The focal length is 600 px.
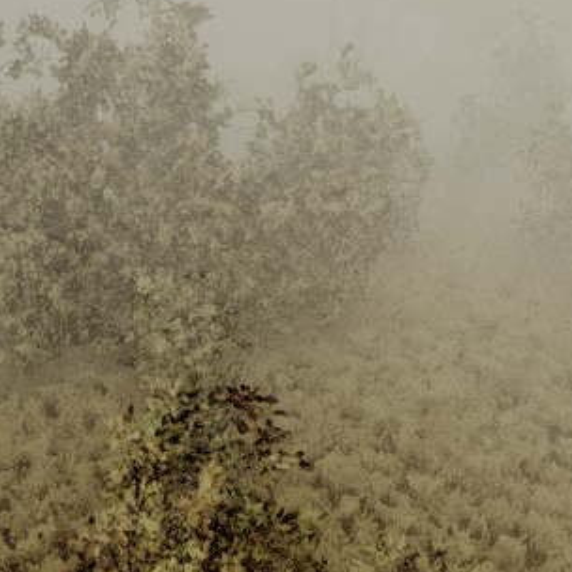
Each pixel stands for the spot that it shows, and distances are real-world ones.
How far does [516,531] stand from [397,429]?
9.10ft

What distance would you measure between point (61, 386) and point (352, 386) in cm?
587

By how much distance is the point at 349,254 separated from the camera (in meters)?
13.3

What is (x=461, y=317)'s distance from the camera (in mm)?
14272

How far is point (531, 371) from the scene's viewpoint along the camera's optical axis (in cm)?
1182

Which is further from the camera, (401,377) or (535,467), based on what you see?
(401,377)

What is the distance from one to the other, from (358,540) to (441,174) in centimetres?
1960

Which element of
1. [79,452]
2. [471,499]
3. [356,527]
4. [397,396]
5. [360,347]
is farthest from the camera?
[360,347]

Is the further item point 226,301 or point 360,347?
point 360,347

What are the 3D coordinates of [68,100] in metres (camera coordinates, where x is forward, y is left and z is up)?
(10.97, 3.90, 3.26)

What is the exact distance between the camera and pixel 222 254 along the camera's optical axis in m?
11.7

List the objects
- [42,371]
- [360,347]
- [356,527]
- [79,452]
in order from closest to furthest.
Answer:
[356,527] → [79,452] → [42,371] → [360,347]

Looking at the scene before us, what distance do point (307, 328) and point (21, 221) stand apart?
6813 mm

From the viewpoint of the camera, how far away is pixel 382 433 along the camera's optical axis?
10767 mm

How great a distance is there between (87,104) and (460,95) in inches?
1342

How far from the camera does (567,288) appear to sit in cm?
1586

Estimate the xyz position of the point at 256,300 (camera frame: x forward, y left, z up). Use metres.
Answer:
(12.81, 0.63, -0.35)

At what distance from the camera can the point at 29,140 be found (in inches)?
397

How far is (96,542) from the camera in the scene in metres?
4.37

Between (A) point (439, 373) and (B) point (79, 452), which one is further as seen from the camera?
(A) point (439, 373)

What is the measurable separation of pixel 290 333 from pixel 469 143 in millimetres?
13855

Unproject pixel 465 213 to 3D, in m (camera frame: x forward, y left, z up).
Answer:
(22.13, -6.44, 2.50)
